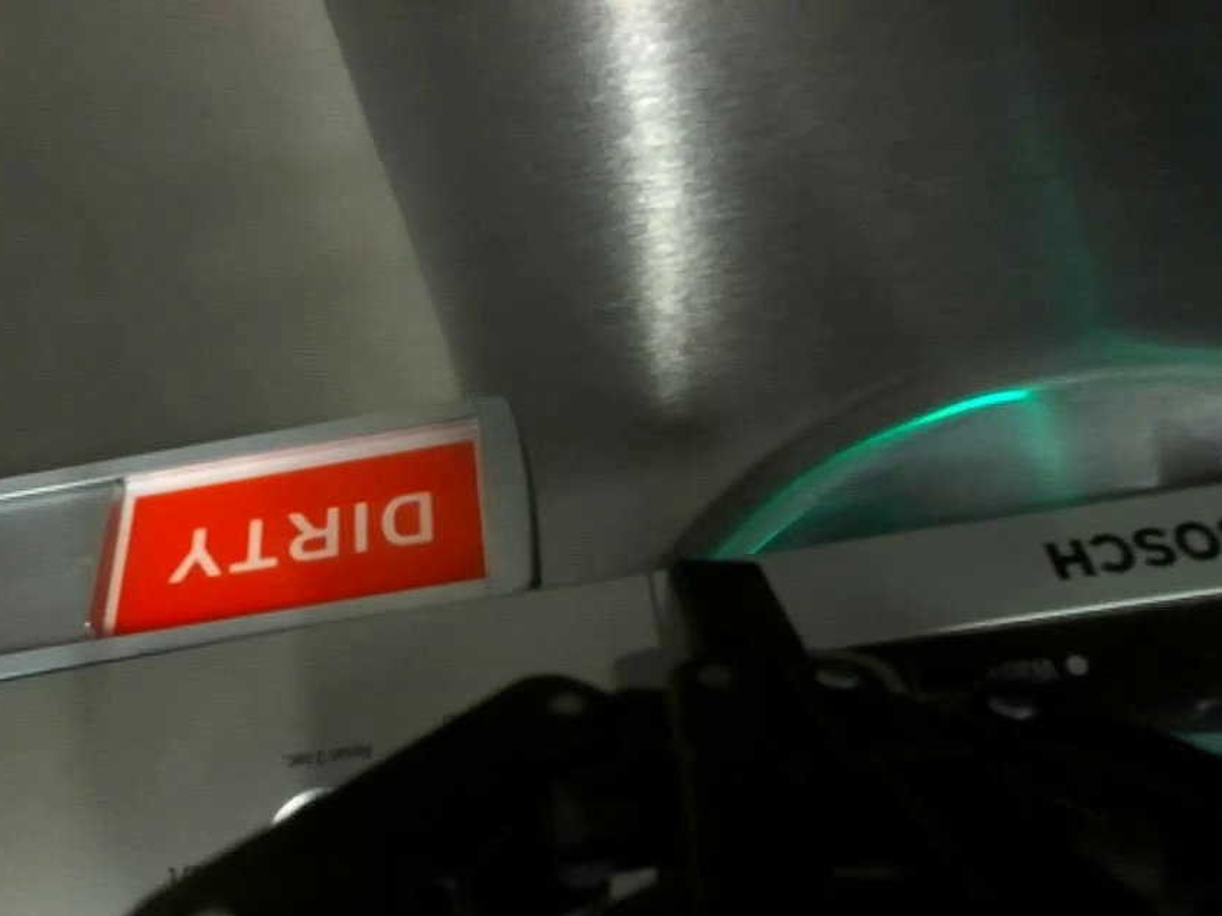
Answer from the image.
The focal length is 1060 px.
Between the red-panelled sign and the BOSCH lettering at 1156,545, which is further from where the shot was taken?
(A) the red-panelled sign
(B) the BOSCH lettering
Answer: (A) the red-panelled sign
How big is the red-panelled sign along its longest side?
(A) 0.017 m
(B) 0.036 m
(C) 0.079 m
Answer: (C) 0.079 m
